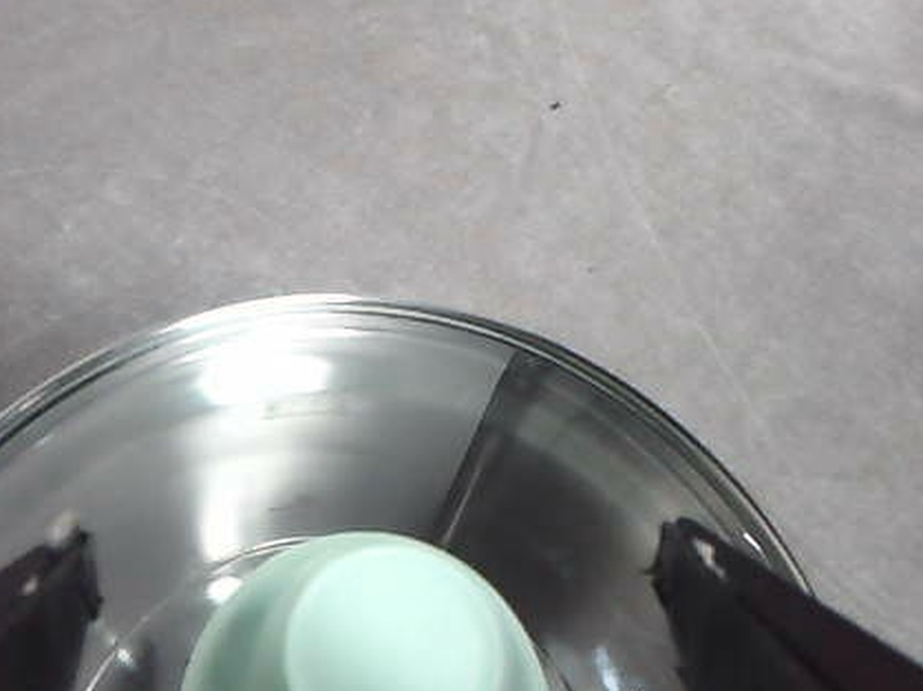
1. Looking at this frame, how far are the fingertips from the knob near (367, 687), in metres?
0.016m.
